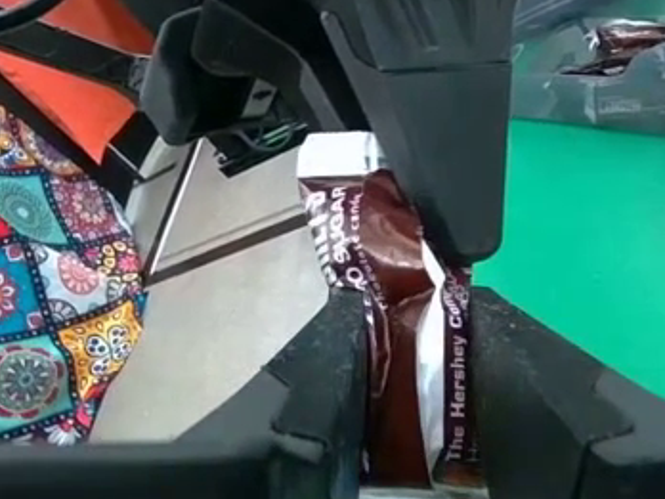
Operator: Determine whether the spot at pixel x=155, y=140 is positioned at a distance of less than 200 centimetres from the camera.
Robot: no
Operator: The spot at pixel x=157, y=260 is how far from the camera?
Robot: about 271 centimetres
Operator: What depth would a depth sensor at the camera report for the spot at pixel x=214, y=251?
Robot: about 248 centimetres
Operator: between the spot at pixel x=226, y=383 and the spot at pixel x=42, y=104 which is further from camera
Robot: the spot at pixel x=42, y=104
Operator: distance camera the spot at pixel x=509, y=362
Robot: about 8 centimetres
Operator: What is the Euclidean distance between the spot at pixel x=117, y=125 and the spot at pixel x=509, y=362?
Robot: about 340 centimetres
Operator: From the camera's point of view, is the spot at pixel x=117, y=125 more than 100 centimetres away?
Robot: yes
